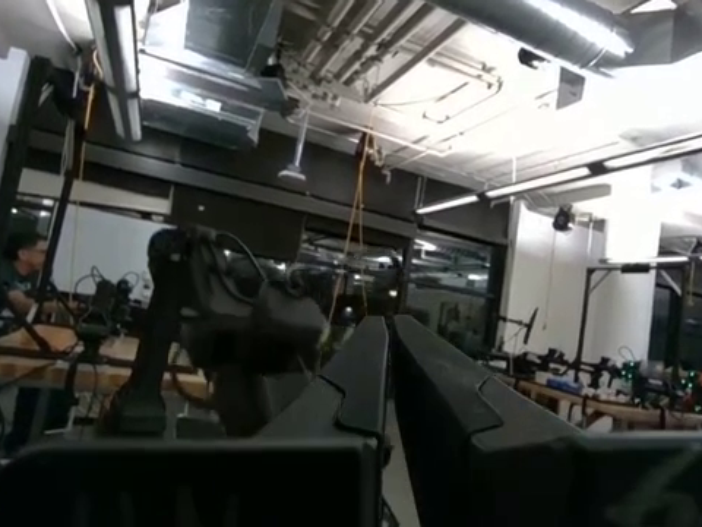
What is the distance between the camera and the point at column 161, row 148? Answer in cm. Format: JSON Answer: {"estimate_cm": 454.9}
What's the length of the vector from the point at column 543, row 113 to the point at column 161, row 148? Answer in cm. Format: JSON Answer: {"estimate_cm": 344.0}
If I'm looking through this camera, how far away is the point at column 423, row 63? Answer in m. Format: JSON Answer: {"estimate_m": 3.296}
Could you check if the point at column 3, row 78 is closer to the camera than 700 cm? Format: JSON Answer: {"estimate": true}
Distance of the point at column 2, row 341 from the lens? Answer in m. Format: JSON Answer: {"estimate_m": 1.699}
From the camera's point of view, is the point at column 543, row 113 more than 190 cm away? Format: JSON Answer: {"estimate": true}
